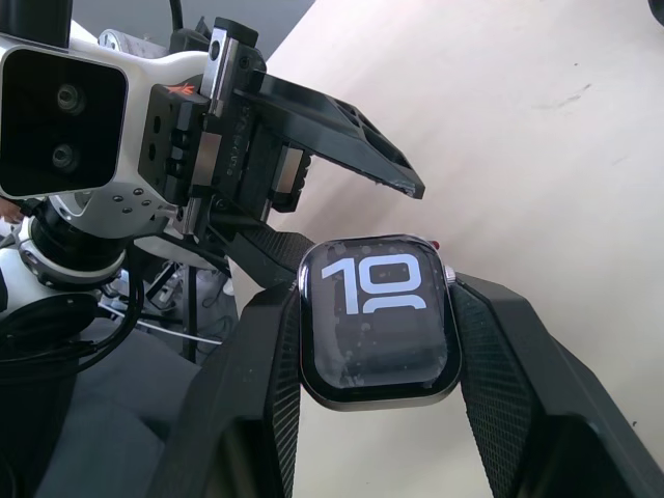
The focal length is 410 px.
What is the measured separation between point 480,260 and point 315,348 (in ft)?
0.398

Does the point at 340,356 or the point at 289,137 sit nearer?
the point at 340,356

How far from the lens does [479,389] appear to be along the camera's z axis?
77 mm

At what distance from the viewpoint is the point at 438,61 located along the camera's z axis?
28.8 centimetres

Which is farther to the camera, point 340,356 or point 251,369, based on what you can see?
point 340,356

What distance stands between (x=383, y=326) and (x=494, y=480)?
3.4cm

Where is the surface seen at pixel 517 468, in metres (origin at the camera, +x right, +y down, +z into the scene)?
(0.029, 0.034, 0.063)

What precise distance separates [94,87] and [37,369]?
0.222 meters

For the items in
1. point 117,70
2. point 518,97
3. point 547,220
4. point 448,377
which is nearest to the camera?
point 448,377

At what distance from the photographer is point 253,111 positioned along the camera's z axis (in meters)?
0.137

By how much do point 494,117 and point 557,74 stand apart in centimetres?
3.6

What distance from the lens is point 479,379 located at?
0.077 m

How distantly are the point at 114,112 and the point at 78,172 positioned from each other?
2.1cm

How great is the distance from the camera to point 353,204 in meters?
0.272

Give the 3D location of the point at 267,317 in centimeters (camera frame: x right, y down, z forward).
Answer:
(-1.2, 1.3, 7.8)

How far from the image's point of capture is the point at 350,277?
90 mm

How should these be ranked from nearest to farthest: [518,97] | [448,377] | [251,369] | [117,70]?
1. [251,369]
2. [448,377]
3. [117,70]
4. [518,97]

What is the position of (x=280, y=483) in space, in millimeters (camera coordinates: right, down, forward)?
(-8, 37, 64)

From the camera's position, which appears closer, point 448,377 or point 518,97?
point 448,377

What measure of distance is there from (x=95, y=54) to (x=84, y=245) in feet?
0.493

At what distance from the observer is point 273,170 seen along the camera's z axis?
0.148m

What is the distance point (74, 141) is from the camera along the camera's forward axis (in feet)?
0.389

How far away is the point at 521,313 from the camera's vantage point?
0.071 meters
